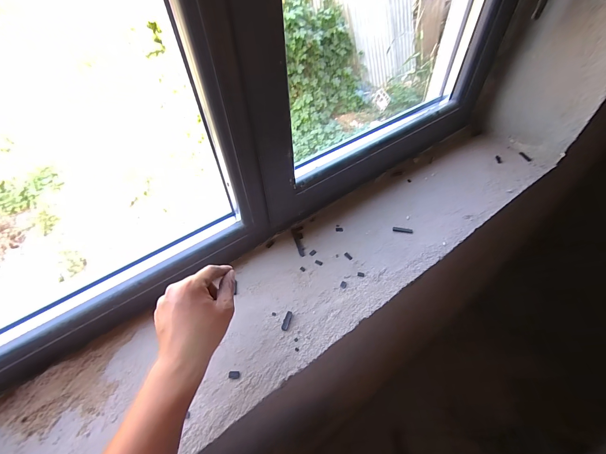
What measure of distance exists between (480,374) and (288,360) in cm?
205.8

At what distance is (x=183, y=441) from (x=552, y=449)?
2384 millimetres

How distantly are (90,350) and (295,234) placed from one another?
1.254 feet

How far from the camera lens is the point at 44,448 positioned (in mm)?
362

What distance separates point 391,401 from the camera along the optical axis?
206.9cm

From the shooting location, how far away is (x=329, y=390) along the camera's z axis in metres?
2.114

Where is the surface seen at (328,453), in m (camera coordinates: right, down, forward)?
(0.172, 1.538, 1.945)

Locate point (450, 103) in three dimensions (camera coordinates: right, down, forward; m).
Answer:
(0.355, -0.296, 0.690)

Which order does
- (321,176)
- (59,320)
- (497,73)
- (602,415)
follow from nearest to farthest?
(59,320) → (321,176) → (497,73) → (602,415)

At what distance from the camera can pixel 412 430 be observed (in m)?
1.979

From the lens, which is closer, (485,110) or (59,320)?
(59,320)

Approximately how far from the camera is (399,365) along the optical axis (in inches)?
83.39

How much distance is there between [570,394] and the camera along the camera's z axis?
1659 mm

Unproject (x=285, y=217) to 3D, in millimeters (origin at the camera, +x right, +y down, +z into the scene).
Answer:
(-34, -19, 552)

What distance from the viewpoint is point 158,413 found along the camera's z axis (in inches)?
11.00

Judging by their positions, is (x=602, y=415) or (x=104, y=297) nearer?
(x=104, y=297)

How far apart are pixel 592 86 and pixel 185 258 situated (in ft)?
2.793

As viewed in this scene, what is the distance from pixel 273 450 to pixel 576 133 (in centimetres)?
221.4

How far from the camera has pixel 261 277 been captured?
1.706 feet

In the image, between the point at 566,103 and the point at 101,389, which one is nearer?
the point at 101,389

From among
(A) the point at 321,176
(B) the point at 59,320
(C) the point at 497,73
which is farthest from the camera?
(C) the point at 497,73

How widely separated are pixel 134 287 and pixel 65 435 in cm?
19.5

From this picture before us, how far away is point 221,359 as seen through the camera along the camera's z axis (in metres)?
0.431
